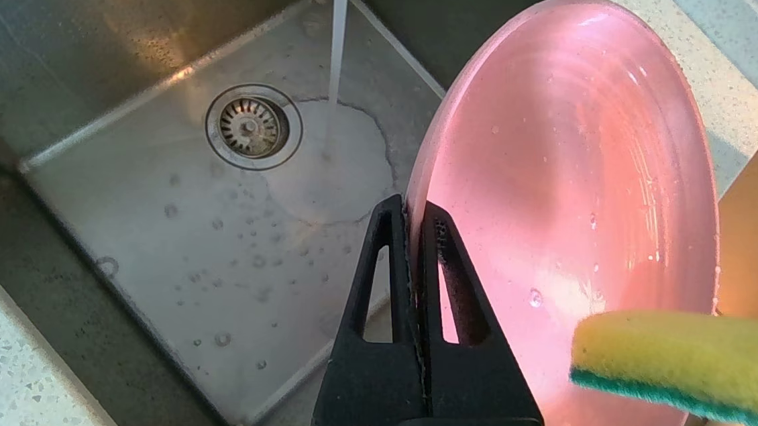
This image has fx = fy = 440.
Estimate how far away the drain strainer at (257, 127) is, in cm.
53.6
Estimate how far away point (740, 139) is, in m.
0.403
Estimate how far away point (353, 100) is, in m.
0.586
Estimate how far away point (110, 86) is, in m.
0.486
